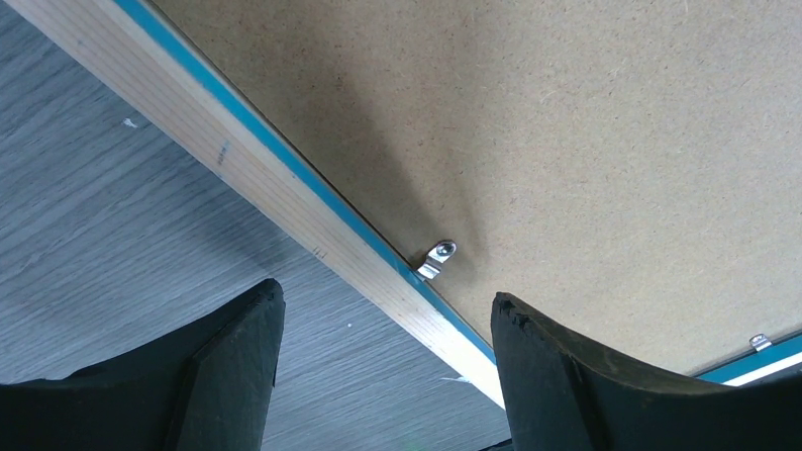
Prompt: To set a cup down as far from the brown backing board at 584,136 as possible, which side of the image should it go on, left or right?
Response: left

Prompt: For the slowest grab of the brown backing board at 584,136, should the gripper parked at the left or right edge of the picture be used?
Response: left

